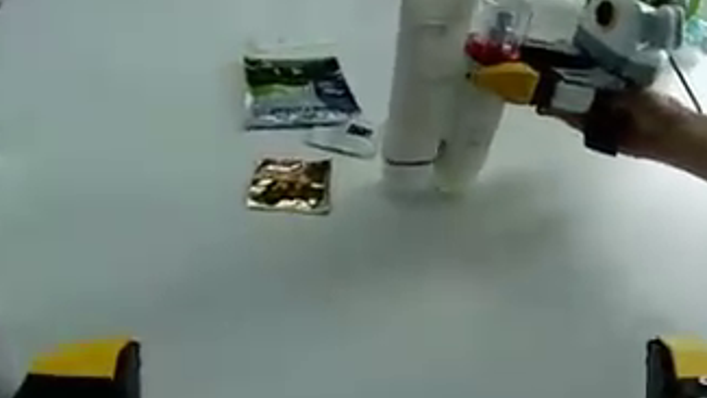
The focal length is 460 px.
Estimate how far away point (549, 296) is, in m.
0.30
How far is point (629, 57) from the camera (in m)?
0.33
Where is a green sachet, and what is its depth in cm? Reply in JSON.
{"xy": [292, 90], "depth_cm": 48.1}
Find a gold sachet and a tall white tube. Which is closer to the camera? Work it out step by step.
Gold sachet: pixel (288, 185), depth ~ 35.6 cm
Tall white tube: pixel (423, 75), depth ~ 31.5 cm
Compare the depths: 31.5 < 35.6
Closer: tall white tube
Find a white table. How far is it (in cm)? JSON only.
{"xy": [346, 338], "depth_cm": 25.1}
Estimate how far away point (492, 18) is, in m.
0.31
